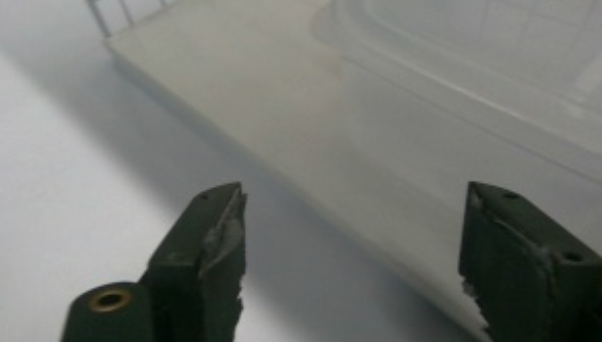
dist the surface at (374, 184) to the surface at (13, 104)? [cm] 21.3 centimeters
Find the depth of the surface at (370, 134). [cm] 19.8 centimeters
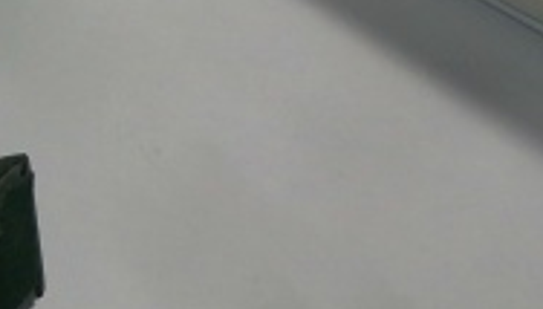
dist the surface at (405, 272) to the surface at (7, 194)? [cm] 12.8 centimeters
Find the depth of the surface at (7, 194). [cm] 8.1 centimeters
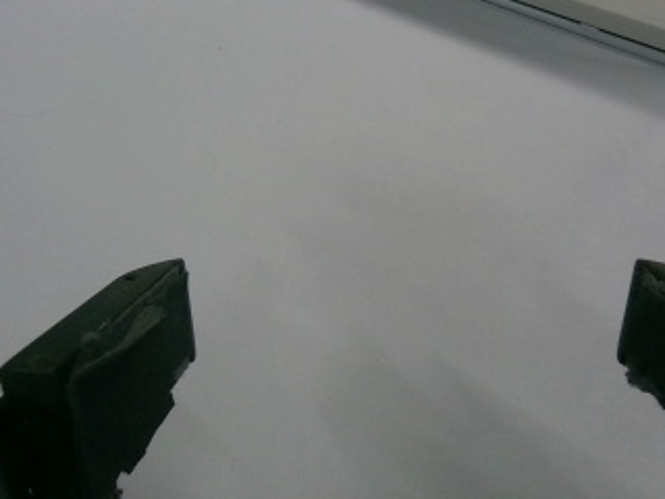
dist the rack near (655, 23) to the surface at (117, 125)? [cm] 26.3 centimeters
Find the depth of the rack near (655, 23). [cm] 20.8 centimeters
